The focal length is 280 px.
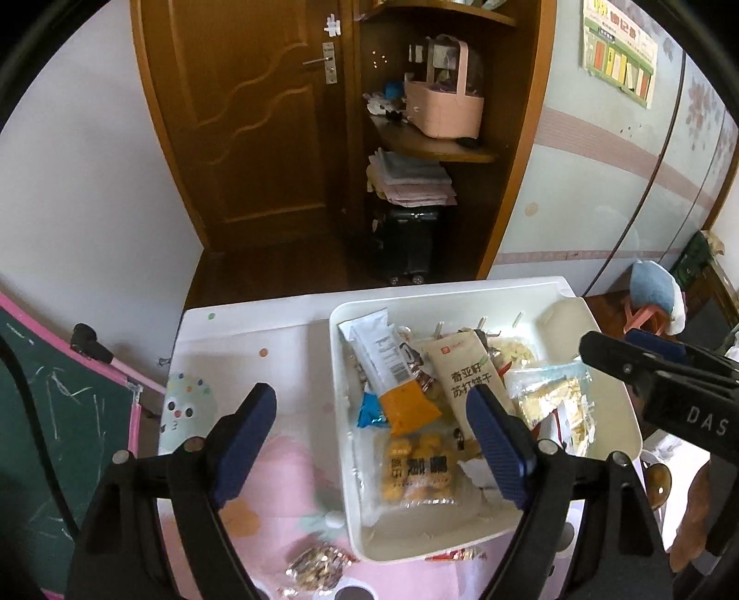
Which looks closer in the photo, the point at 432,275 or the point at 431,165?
the point at 431,165

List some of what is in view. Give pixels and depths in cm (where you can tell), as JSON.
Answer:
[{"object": "white-and-orange bar", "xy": [392, 375], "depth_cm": 26.7}, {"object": "white bin", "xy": [632, 406]}, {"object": "loose shiny packet", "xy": [316, 565]}, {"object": "bench", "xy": [259, 332], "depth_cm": 37.4}]

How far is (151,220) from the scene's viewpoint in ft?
2.947

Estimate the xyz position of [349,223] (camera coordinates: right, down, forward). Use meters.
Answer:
(-0.094, -0.473, 1.453)

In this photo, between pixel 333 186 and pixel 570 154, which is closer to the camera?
pixel 570 154

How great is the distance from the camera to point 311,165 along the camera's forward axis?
3.829 feet

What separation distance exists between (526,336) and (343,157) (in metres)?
1.143

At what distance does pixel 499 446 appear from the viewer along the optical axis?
0.077 m

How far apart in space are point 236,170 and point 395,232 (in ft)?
2.642

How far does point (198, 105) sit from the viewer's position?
79.8 cm

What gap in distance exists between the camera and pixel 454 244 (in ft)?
3.489

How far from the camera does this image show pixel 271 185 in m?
1.212

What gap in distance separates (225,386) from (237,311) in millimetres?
121

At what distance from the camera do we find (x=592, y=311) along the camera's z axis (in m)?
1.211

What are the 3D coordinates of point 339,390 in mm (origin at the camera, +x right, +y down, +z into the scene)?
(-24, 67, 239)

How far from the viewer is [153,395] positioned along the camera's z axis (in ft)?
2.356

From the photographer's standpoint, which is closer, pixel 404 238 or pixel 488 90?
pixel 488 90

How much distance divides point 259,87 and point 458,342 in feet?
3.943
